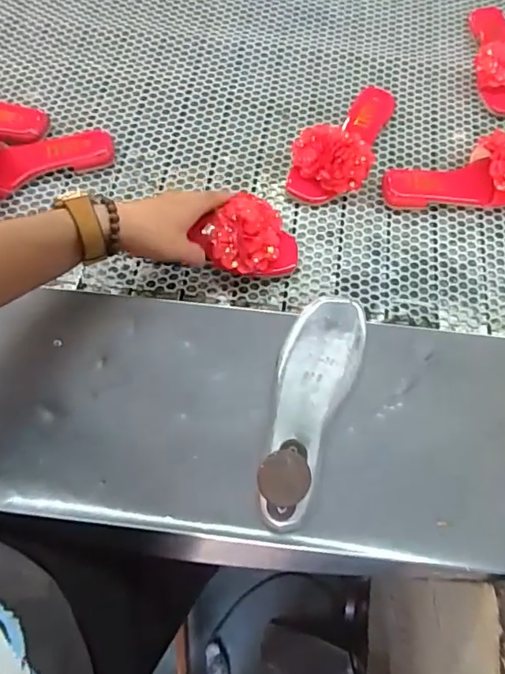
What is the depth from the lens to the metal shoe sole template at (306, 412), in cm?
52.1
